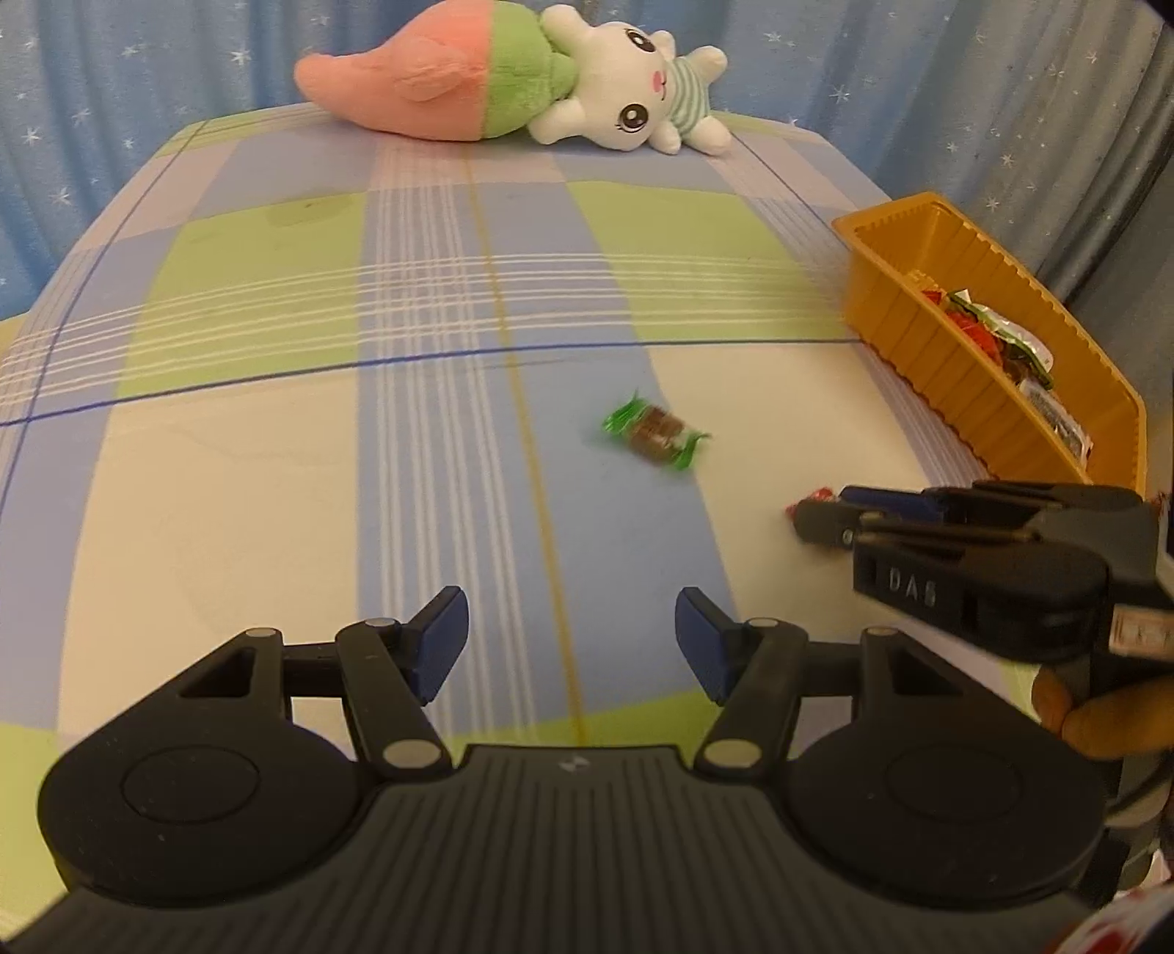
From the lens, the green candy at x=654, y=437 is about 23.7 cm away.
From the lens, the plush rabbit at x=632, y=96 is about 36.9 cm away.
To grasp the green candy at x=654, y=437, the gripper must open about 2.4 cm.
